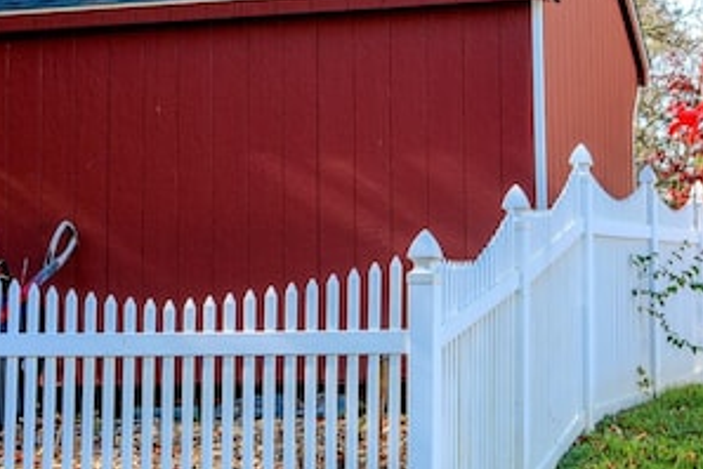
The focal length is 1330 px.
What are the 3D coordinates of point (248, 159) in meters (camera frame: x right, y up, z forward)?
(-0.72, 0.53, 9.45)

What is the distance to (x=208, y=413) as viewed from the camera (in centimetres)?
513

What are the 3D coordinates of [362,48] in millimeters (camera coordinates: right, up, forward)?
(72, 1287, 9137)

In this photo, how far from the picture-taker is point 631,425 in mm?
7064

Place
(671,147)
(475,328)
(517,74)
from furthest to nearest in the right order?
(671,147) > (517,74) > (475,328)

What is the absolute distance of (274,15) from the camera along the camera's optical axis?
9.27 meters

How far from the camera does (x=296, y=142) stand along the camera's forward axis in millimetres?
9316

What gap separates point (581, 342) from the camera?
22.5 feet

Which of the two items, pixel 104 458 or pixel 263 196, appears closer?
pixel 104 458

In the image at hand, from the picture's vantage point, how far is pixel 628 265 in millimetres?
7626

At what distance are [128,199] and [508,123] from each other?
2869 mm

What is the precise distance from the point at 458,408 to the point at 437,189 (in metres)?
4.04

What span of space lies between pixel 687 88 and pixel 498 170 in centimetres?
891

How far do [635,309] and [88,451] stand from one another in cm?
367

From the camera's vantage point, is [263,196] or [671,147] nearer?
[263,196]

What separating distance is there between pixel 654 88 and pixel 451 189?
497 inches

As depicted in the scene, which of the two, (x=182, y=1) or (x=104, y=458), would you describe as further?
(x=182, y=1)

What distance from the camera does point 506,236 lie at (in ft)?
18.4

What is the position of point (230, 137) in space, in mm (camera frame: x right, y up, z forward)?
(-853, 688, 9506)

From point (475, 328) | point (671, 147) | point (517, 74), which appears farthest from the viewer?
point (671, 147)

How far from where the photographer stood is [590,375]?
6.90 meters

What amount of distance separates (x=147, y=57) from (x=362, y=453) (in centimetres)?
406

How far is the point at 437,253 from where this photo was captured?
15.7 feet
